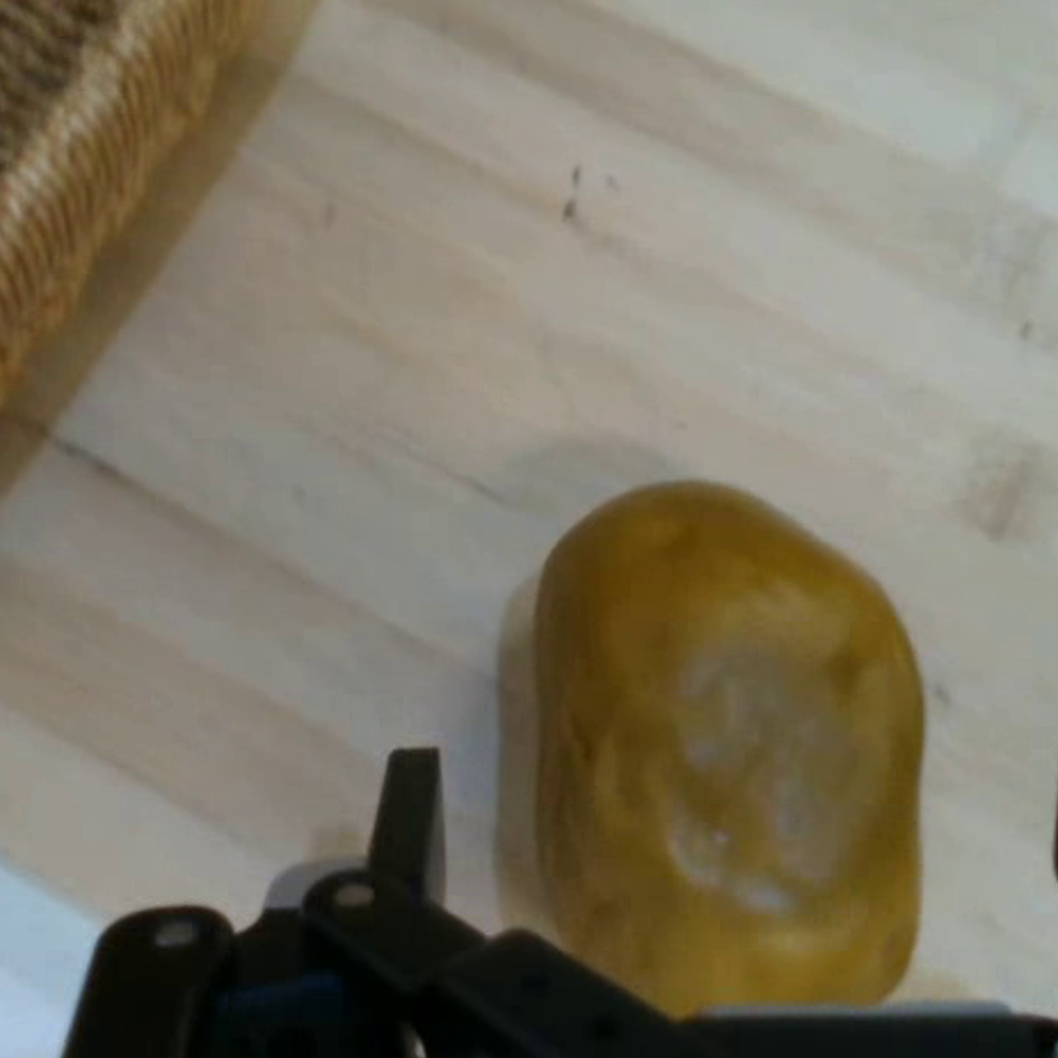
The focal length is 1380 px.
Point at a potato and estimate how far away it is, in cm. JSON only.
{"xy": [730, 741], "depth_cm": 20.2}
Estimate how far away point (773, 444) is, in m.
0.271
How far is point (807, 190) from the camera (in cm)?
28.9
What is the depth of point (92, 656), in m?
0.255
